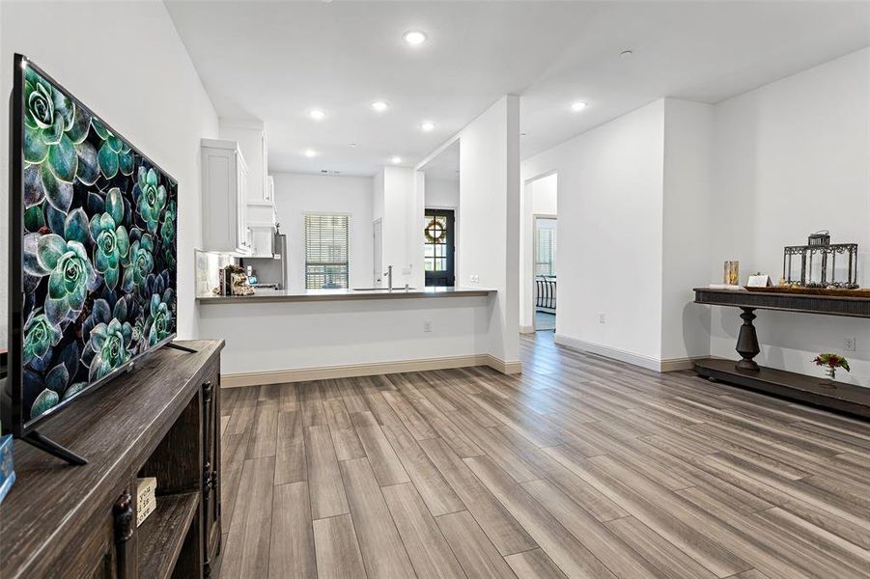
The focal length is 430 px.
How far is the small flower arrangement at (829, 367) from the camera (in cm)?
345.9
